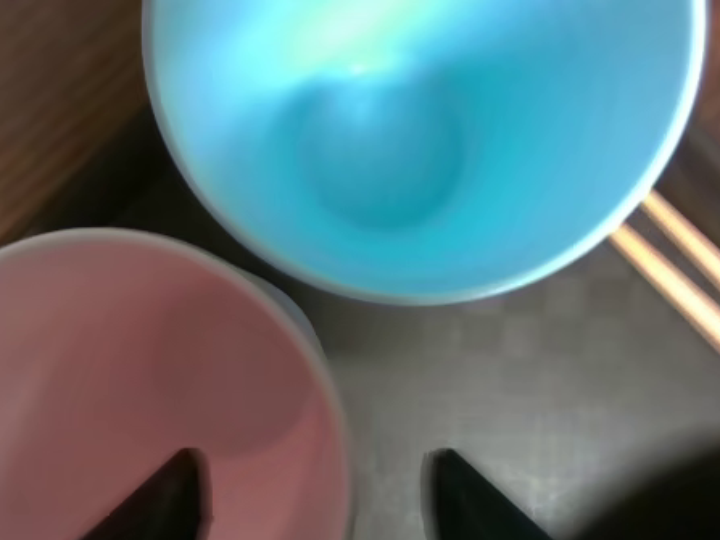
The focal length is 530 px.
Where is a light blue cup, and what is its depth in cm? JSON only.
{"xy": [421, 147], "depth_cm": 15.3}
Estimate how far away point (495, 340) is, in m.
0.156
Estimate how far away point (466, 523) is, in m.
0.075
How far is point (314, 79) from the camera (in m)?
0.149
